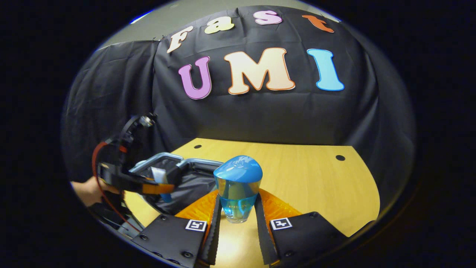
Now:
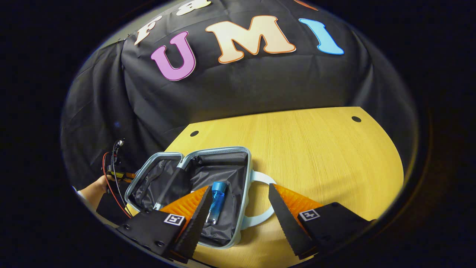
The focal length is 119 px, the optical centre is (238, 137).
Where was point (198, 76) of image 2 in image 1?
[211, 100]
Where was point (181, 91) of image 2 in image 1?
[196, 109]
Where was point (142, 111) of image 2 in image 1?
[160, 115]
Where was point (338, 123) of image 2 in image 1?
[319, 160]
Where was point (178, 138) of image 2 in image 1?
[183, 147]
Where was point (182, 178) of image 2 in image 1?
[175, 174]
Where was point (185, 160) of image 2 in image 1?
[183, 162]
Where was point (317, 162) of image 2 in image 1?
[281, 187]
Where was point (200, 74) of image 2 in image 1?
[213, 99]
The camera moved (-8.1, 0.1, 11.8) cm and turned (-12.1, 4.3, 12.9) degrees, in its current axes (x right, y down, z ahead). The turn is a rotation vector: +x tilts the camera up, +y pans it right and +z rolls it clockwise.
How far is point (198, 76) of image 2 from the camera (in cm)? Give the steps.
Same point in image 1: (211, 100)
Lens distortion: too large to triangulate
Estimated depth ≈ 49.6 cm
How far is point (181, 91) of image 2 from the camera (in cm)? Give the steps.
Same point in image 1: (196, 109)
Lens distortion: too large to triangulate
Estimated depth ≈ 55.6 cm
